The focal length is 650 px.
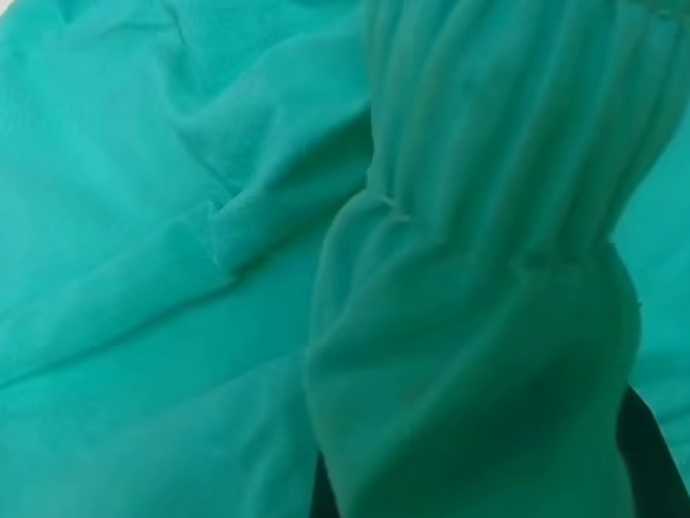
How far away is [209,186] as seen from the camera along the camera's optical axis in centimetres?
12.5

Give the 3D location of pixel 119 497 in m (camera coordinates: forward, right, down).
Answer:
(0.123, -0.041, 0.043)

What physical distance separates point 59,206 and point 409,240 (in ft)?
0.333

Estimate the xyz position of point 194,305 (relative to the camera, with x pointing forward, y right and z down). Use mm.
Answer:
(130, -29, 9)

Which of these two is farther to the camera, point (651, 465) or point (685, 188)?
point (685, 188)

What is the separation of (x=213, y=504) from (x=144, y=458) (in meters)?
0.017

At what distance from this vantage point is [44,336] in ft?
0.442

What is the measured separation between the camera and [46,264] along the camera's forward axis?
0.140 metres

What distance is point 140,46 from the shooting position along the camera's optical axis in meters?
0.139

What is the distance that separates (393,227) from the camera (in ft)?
0.216

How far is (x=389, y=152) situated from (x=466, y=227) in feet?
0.038

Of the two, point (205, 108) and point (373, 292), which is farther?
point (205, 108)

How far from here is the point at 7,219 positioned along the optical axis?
144 mm

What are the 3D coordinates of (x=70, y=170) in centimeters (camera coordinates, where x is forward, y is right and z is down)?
(14.1, -5.8, -1.9)

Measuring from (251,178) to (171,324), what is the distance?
0.035 metres

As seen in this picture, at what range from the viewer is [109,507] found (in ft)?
0.403

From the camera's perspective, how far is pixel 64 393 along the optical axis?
0.450 ft

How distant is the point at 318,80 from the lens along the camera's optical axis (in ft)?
0.376

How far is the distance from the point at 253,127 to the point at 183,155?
1.9cm

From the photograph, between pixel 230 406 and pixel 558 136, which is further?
pixel 230 406
